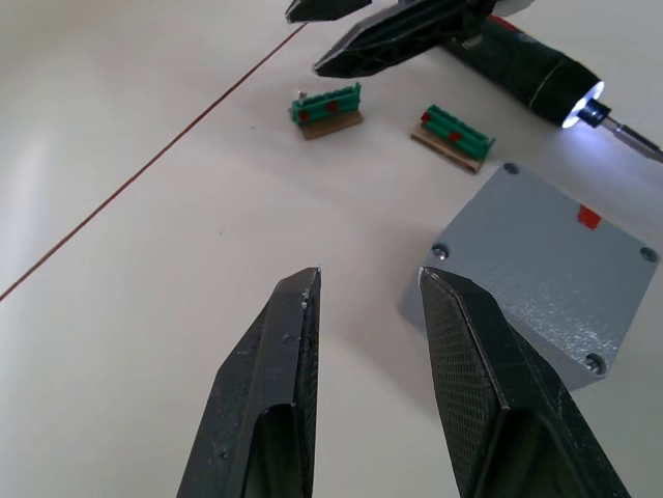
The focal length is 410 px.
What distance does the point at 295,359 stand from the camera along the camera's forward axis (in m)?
0.064

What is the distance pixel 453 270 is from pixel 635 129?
0.280 meters

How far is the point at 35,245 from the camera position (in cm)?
21.4

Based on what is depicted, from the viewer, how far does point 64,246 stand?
217 millimetres

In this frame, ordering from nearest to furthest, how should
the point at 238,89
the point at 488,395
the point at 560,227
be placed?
the point at 488,395 < the point at 560,227 < the point at 238,89

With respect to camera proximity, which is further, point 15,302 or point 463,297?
point 15,302

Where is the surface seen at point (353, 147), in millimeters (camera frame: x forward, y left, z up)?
(266, -14, 65)

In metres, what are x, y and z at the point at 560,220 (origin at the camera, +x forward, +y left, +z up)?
(0.177, -0.099, 0.012)

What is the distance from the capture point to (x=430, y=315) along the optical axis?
9.5 centimetres

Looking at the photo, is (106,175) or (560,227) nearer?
(560,227)

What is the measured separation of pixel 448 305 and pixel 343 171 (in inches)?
7.27

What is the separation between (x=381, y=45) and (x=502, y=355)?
0.187m

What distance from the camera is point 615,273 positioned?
0.166 metres

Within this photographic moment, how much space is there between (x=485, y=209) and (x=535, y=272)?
3.3 centimetres

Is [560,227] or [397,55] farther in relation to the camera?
[397,55]

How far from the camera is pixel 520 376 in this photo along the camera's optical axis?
62 mm

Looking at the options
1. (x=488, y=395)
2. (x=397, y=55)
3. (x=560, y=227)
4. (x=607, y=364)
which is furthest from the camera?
(x=397, y=55)

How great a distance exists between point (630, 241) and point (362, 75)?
0.509 ft

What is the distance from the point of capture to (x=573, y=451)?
0.054 metres

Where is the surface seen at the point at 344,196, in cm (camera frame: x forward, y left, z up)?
(24.6, -0.7, 3.1)

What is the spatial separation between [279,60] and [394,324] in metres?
0.213

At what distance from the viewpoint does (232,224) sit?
0.228m

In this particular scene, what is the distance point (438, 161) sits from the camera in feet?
0.879
